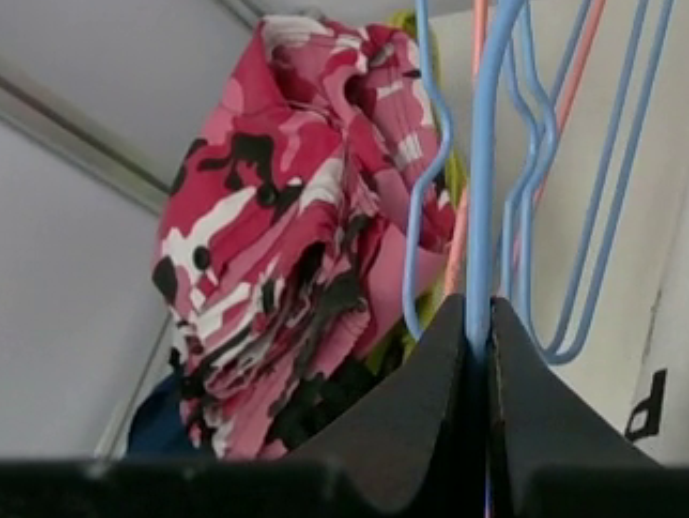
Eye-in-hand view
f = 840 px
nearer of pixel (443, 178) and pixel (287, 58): Pixel (443, 178).
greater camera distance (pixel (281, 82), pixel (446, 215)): Pixel (281, 82).
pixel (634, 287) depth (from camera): 22.7 inches.
